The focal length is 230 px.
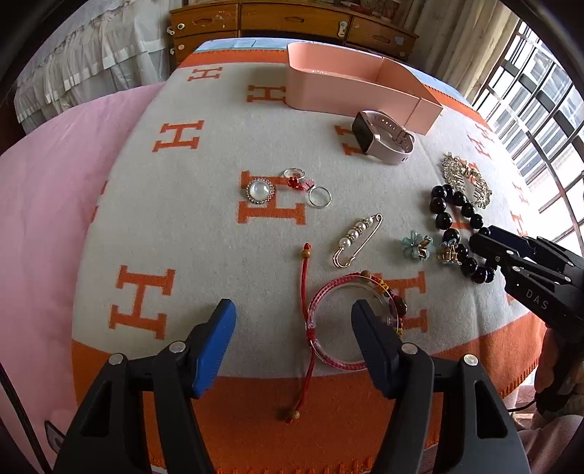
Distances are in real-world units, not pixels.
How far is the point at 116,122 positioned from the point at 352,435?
2.168 feet

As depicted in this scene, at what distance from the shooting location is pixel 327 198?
6.28 inches

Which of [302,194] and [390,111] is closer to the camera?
[302,194]

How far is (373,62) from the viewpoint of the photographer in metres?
0.229

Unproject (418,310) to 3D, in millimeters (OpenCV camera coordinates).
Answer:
(89, 44, 135)

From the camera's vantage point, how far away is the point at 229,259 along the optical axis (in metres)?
0.135

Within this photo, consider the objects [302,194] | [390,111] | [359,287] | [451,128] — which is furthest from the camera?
[451,128]

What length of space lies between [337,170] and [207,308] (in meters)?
0.140

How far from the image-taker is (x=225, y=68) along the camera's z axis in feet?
0.776

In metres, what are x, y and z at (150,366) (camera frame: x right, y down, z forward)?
(-0.054, 0.046, 0.066)

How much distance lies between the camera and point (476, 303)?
0.141 metres

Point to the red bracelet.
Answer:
(350,321)

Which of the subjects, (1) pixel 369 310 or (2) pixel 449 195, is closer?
(1) pixel 369 310

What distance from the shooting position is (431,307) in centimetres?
13.6

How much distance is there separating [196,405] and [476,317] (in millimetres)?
220

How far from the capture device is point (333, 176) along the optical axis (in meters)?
0.169

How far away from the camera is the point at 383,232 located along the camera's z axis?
15.4 cm

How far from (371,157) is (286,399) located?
0.657ft
